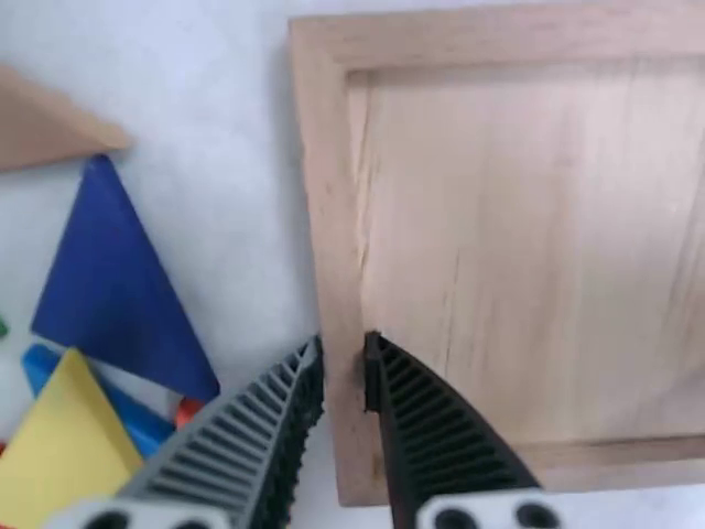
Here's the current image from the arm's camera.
> Can you tell how far the wood-coloured triangle located at 45,128 is from the camera?
(1) 1016 mm
(2) 476 mm
(3) 105 mm
(4) 223 mm
(3)
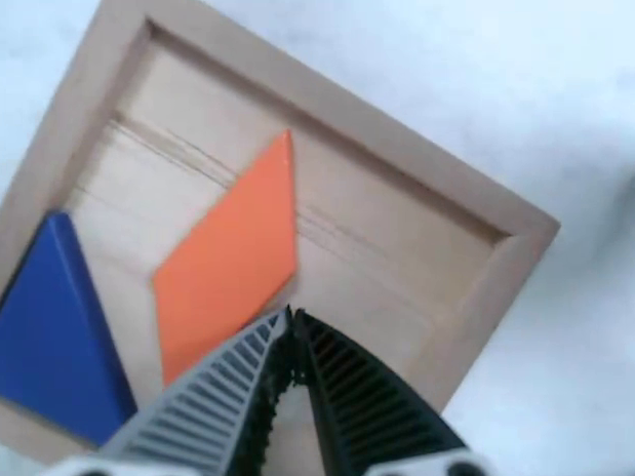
> Can you tell how far the square wooden tray located at 472,214 is from the camera?
(1) 371 mm
(2) 208 mm
(3) 116 mm
(4) 662 mm
(3)
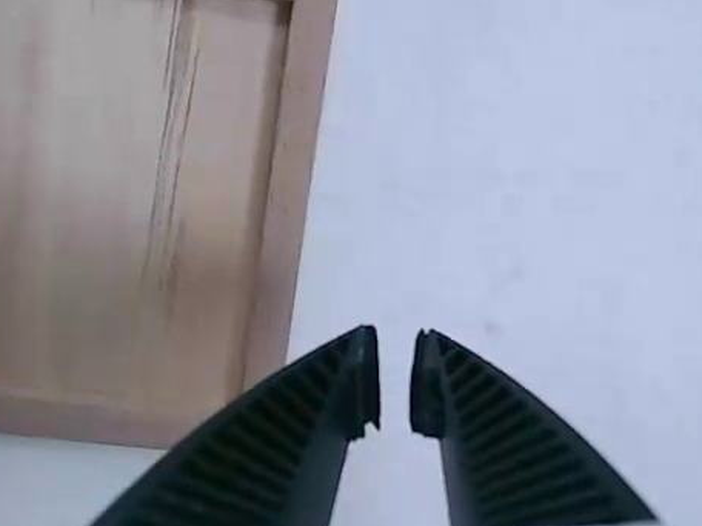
> Can you tell how far the tray located at 302,149 is from the camera?
(1) 274 mm
(2) 169 mm
(3) 105 mm
(4) 65 mm
(2)
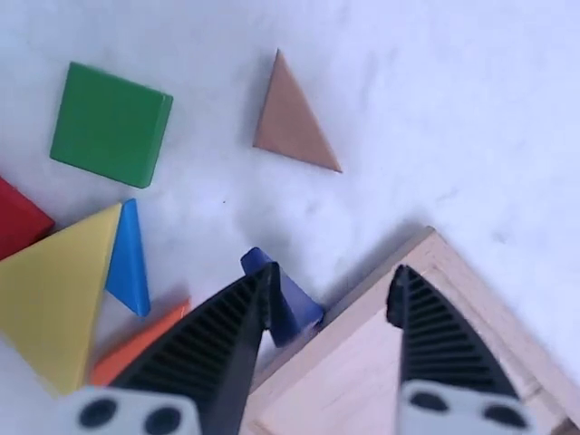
> Can you tell how far the green square located at 111,124 is from the camera?
(1) 54 mm
(2) 34 mm
(3) 141 mm
(4) 87 mm
(3)
